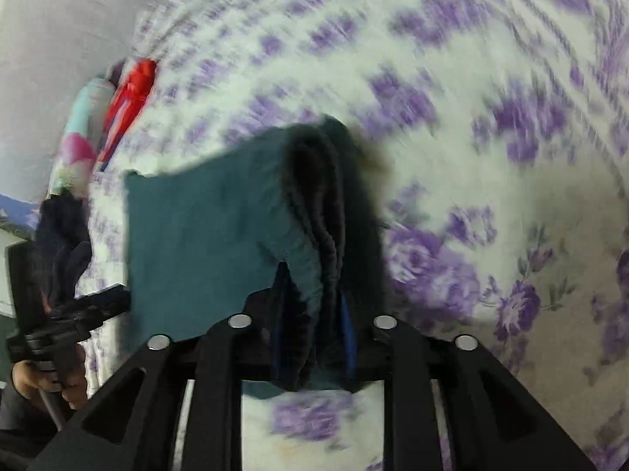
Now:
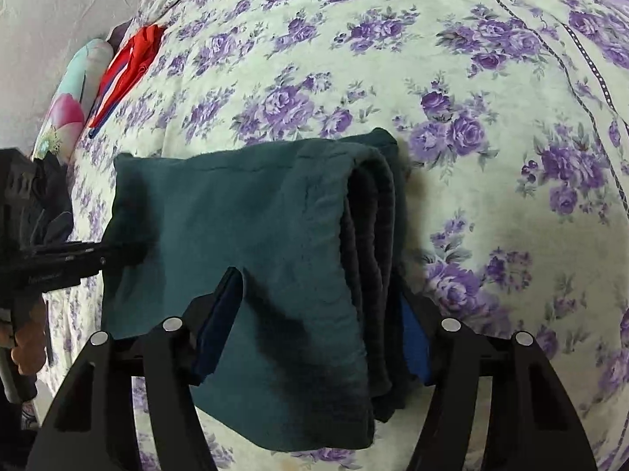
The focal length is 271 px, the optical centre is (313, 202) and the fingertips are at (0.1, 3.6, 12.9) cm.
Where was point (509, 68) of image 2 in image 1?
[455, 40]
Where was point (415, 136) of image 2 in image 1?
[368, 118]
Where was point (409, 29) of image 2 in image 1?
[362, 26]
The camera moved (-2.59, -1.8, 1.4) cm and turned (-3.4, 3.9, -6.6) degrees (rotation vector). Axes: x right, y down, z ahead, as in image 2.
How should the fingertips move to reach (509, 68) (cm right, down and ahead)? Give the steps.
Match in image 1: (455, 40)
Lens distortion: too large to triangulate
Depth by eye ≈ 11.4 cm
Right of the camera ≈ 11.7 cm
Down from the camera ≈ -8.0 cm
From the fingertips = (right, down, depth) - fingertips = (11.7, -8.0, 11.4) - (0.1, 3.6, 12.9) = (11.6, -11.6, -1.5) cm
Between the fingers? no
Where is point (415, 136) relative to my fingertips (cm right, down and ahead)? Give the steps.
Match in image 1: (368, 118)
Lens distortion: small
With the camera's turn undone = (368, 118) rotated by (3.4, -3.9, 6.6) degrees = (360, 107)
Shift in x = 360 - 415 = -55 px
Pixels from centre = 360 - 313 = 47 px
Depth = (focal length × move right - pixels from centre × move ahead) / shift = (271 × (-2.59) - 47 × 1.4) / (-55) = (-701.89 - 65.8) / (-55) = -767.69 / (-55) = 14.0 cm
Right of the camera ≈ 5.7 cm
Down from the camera ≈ -3.7 cm
From the fingertips = (right, down, depth) - fingertips = (5.7, -3.7, 14.0) - (0.1, 3.6, 12.9) = (5.6, -7.3, 1.1) cm
Between the fingers? no
